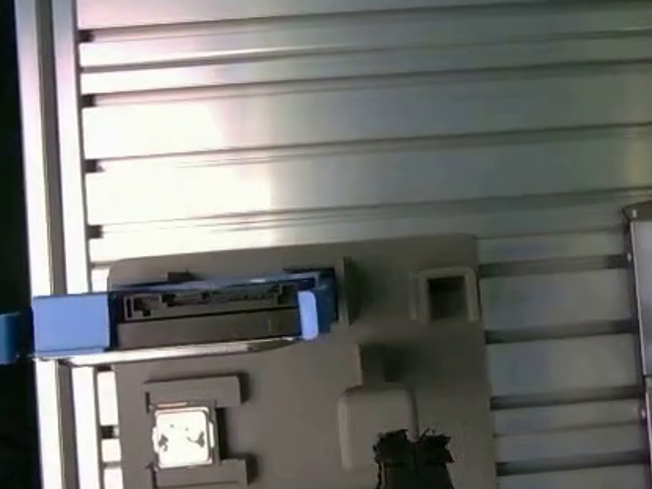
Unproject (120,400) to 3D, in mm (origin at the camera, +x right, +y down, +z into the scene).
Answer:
(-120, 91, 372)

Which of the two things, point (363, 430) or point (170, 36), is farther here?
point (170, 36)

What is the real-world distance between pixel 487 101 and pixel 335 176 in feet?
0.341

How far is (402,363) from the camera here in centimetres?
36.6

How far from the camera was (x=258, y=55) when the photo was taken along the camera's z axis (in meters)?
0.380

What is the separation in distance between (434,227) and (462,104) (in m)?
0.077

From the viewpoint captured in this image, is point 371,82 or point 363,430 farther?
point 371,82

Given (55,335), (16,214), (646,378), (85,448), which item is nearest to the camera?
(55,335)

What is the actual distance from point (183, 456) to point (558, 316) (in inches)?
9.20

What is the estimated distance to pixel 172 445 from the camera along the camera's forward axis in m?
0.357

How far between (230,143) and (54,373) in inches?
6.78

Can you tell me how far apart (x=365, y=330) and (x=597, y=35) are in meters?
0.231

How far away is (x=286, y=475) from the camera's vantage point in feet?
1.198

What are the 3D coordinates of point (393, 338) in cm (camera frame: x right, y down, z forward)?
(4.0, 5.6, 36.6)

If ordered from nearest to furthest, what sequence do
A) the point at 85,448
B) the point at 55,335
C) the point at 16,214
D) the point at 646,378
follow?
1. the point at 55,335
2. the point at 646,378
3. the point at 85,448
4. the point at 16,214

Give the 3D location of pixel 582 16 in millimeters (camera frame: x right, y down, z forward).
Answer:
(159, -141, 371)

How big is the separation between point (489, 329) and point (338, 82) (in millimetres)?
175

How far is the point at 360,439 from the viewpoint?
22.7 cm

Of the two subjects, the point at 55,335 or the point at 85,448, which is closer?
the point at 55,335

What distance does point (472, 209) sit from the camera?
37.1 cm

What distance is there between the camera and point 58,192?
0.386 meters

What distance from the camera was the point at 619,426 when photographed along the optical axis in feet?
1.192

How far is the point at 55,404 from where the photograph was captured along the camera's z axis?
38.0 cm
